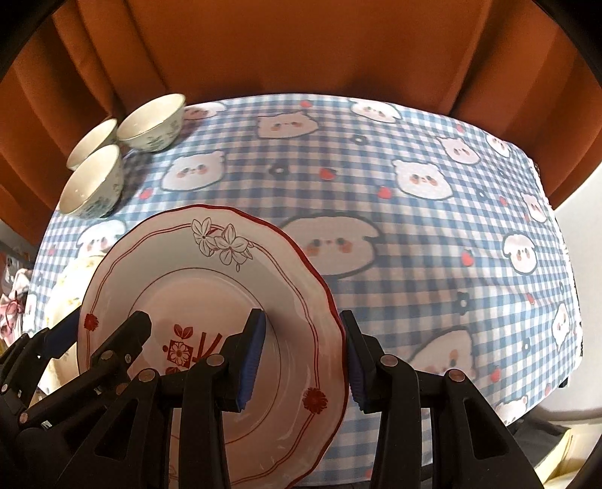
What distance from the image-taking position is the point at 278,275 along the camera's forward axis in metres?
0.12

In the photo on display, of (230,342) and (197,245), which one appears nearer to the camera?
(230,342)

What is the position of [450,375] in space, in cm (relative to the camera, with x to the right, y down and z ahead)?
(5.5, 4.3, 6.4)

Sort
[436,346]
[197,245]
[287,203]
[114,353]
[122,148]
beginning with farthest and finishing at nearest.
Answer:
[122,148] → [287,203] → [436,346] → [197,245] → [114,353]

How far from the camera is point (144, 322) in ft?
0.38

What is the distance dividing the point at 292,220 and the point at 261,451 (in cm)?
22.6

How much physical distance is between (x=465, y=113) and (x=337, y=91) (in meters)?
0.31

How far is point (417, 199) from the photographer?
11.14 inches

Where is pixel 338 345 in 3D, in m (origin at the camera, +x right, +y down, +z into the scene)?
(0.017, 0.038, 0.096)

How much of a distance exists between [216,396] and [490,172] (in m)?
0.53

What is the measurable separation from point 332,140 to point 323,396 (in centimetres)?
34.2

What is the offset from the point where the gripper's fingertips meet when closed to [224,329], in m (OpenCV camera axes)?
(-0.046, 0.006, 0.000)

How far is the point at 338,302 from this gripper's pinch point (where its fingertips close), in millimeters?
104

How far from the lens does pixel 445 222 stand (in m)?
0.27

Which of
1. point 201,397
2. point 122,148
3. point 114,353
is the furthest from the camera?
point 122,148

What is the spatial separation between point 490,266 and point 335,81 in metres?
0.42

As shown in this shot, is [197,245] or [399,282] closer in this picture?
[197,245]

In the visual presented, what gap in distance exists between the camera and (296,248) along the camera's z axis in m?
0.12

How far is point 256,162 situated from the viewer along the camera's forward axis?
0.985 feet

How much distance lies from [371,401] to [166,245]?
0.472 feet

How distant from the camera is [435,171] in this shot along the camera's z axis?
0.31 meters

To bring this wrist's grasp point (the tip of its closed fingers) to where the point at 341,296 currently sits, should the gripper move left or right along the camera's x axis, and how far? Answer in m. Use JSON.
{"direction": "right", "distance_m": 0.041}

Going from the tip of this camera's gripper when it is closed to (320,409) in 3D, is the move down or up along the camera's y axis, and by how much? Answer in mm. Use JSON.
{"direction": "down", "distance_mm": 31}

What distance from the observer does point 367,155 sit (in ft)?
1.03

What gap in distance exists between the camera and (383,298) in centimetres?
22.9

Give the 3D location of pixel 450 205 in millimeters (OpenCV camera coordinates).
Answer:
(222, -76, 282)

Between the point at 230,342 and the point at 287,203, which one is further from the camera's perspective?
the point at 287,203
